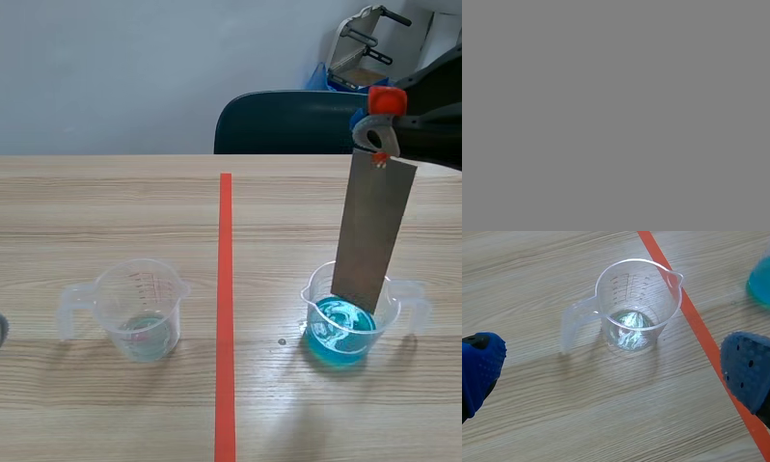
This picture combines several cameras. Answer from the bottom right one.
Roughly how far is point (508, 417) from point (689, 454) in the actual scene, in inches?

Best guess: 8.3 inches.

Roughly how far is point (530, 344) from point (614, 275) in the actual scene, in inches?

Best guess: 5.7 inches.

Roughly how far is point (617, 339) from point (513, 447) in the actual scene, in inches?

Best guess: 6.8 inches.

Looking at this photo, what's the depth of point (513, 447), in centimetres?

It's roughly 30.4 centimetres from the lens.

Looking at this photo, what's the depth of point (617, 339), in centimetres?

About 33.7 centimetres from the camera.

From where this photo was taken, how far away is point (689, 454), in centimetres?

Its depth is about 31.2 centimetres.

